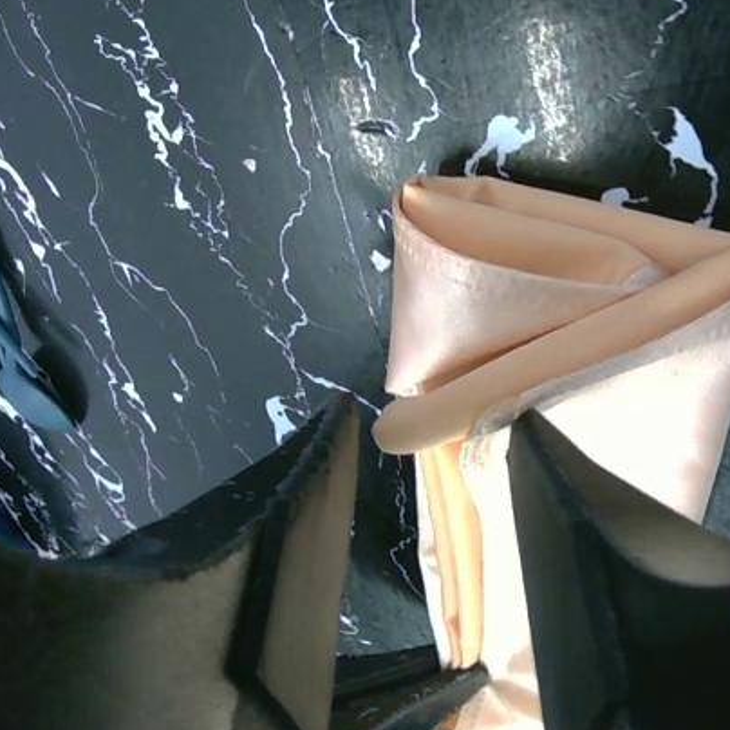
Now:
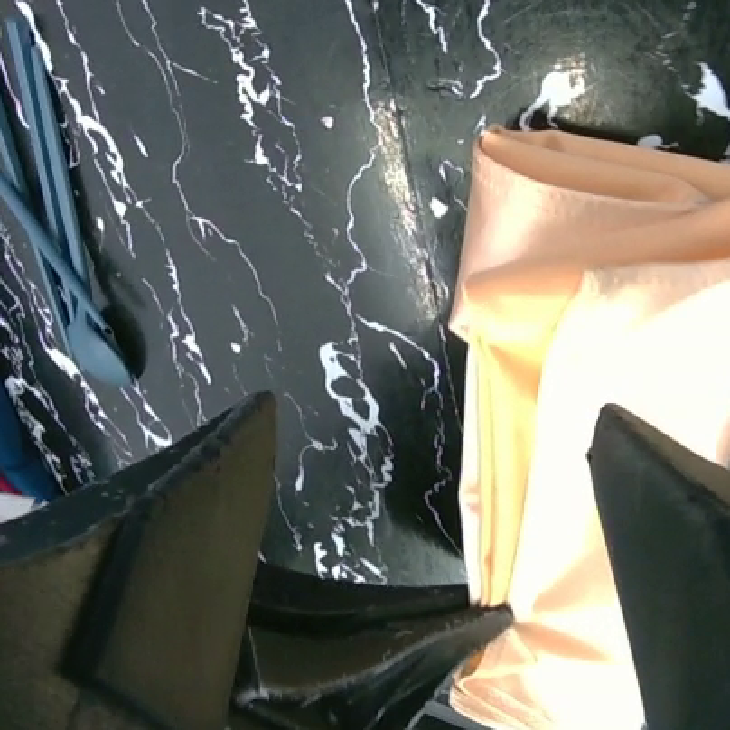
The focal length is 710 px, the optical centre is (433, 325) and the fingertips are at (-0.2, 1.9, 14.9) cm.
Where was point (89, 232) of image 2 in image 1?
[9, 274]
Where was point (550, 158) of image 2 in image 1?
[479, 217]
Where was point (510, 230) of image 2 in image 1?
[433, 305]
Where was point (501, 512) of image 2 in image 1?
[461, 578]
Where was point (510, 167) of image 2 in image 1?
[427, 233]
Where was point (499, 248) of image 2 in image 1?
[424, 325]
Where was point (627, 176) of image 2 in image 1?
[567, 241]
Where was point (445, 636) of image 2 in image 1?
[415, 708]
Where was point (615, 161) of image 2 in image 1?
[557, 220]
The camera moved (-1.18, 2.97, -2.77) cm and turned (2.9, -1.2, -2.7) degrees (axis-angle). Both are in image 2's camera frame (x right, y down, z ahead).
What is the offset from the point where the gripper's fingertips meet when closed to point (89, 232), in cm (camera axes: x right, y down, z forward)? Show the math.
Match in image 1: (9, 274)
Lens distortion: small
With the camera's turn undone = (9, 274) rotated by (-2.9, 1.2, 2.7) degrees = (32, 291)
Parallax in y = 291 - 232 = 59 px
Pixels from centre = 291 - 325 = -34 px
Depth = (focal length * move down - pixels from centre * move ahead) / parallax = (710 * 2.97 - (-34) * (-2.77)) / 59 = (2108.7 - 94.18) / 59 = 2014.52 / 59 = 34.1 cm
Right of the camera = (x - centre x) * depth / focal length = (89 - 433) * 34.1 / 710 = -16.5 cm
Down from the camera = (y - centre y) * depth / focal length = (232 - 325) * 34.1 / 710 = -4.5 cm
From the fingertips = (right, down, depth) - fingertips = (-16.5, -4.5, 34.1) - (-0.2, 1.9, 14.9) = (-16.3, -6.4, 19.2) cm
Would the fingertips close on that exact spot? no
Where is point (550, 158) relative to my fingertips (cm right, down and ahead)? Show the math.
Match in image 1: (479, 217)
Lens distortion: small
With the camera's turn undone = (479, 217) rotated by (-2.9, 1.2, 2.7) degrees = (498, 256)
Parallax in y = 256 - 158 = 98 px
Pixels from centre = 256 - 325 = -69 px
Depth = (focal length * move down - pixels from centre * move ahead) / parallax = (710 * 2.97 - (-69) * (-2.77)) / 98 = (2108.7 - 191.13) / 98 = 1917.57 / 98 = 19.6 cm
Right of the camera = (x - centre x) * depth / focal length = (550 - 433) * 19.6 / 710 = 3.2 cm
Down from the camera = (y - centre y) * depth / focal length = (158 - 325) * 19.6 / 710 = -4.6 cm
From the fingertips = (right, down, depth) - fingertips = (3.2, -4.6, 19.6) - (-0.2, 1.9, 14.9) = (3.4, -6.5, 4.7) cm
Would the fingertips close on that exact spot? no
